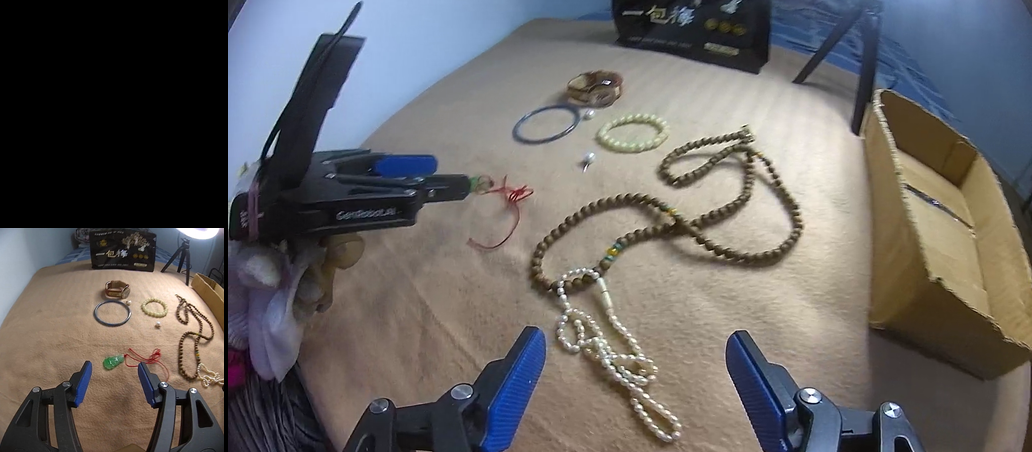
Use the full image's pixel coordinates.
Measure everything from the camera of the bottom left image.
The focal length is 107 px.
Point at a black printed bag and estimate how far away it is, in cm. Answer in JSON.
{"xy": [123, 250], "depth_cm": 28.2}
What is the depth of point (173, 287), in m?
0.273
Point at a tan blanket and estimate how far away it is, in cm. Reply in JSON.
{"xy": [44, 331], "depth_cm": 17.8}
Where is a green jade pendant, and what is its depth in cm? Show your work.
Position in the image: (112, 362)
Endpoints: (103, 364), (124, 359)
Span in pixels = √((124 - 103)² + (364 - 359)²) = 22 px
Actual span ≈ 3.1 cm
Distance = focal length · actual span / span in pixels = 107 · 3.1 / 22 = 15.1 cm
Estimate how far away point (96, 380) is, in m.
0.136
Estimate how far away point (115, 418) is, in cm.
10.8
